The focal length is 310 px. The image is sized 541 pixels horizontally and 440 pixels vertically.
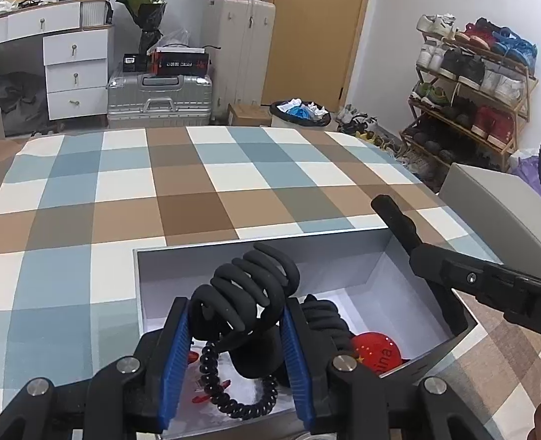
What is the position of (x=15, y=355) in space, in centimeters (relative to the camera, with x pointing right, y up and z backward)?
(-15.7, -8.5, -12.8)

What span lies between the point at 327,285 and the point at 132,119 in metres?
1.258

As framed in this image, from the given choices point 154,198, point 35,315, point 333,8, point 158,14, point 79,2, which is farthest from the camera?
point 333,8

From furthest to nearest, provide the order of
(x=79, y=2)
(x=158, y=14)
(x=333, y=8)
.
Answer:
(x=333, y=8)
(x=158, y=14)
(x=79, y=2)

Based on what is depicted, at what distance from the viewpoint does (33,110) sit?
1237 mm

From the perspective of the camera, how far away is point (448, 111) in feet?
4.240

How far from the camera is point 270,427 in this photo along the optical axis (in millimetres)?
105

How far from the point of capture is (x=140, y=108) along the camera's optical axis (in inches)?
46.77

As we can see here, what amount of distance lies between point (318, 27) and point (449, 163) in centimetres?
131.3

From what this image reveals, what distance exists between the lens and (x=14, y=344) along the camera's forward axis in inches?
5.25

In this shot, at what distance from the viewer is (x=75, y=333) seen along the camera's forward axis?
0.157m

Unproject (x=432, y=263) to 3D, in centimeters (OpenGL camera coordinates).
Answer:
(8.8, -2.2, -14.8)

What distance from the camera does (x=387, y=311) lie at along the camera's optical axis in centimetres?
21.9

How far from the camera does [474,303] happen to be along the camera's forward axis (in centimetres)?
25.7

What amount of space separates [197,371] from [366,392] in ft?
0.393

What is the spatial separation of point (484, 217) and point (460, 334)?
1.145ft

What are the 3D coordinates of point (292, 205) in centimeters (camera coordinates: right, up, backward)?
(2.3, 1.5, -32.7)

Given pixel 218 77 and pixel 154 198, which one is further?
pixel 218 77

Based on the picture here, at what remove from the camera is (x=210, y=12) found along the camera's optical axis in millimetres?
1383

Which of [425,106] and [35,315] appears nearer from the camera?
[35,315]

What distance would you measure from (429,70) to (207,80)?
1.099 meters

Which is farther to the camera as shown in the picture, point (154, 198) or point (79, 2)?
point (79, 2)

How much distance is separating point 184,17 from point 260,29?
0.593 meters
